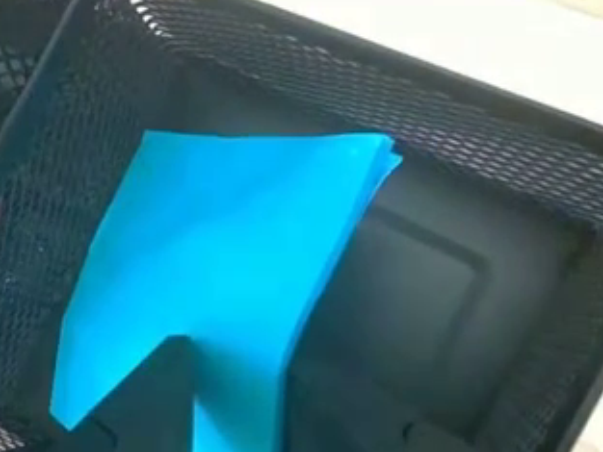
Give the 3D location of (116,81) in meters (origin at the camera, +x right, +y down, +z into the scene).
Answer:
(-0.042, -0.033, 0.139)

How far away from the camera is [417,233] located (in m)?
0.146

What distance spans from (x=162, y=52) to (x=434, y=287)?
83mm

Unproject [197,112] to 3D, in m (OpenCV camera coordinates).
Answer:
(-0.027, -0.029, 0.159)

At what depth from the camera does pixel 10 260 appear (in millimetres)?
131

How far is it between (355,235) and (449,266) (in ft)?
0.070

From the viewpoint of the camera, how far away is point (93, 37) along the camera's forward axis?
0.127 meters

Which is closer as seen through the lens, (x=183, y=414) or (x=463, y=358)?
(x=183, y=414)

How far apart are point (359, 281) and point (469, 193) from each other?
30 mm

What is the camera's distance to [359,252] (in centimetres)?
14.8

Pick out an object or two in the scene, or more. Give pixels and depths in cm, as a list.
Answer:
- organizer (573,243): 14.2 cm

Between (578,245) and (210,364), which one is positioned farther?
(578,245)

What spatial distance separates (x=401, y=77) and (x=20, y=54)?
0.311 feet

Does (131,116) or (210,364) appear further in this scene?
(131,116)

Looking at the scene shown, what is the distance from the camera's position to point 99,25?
127 mm

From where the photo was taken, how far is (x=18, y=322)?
141 mm

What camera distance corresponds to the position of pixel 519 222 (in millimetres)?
143

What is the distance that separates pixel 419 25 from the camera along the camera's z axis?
15.5 cm
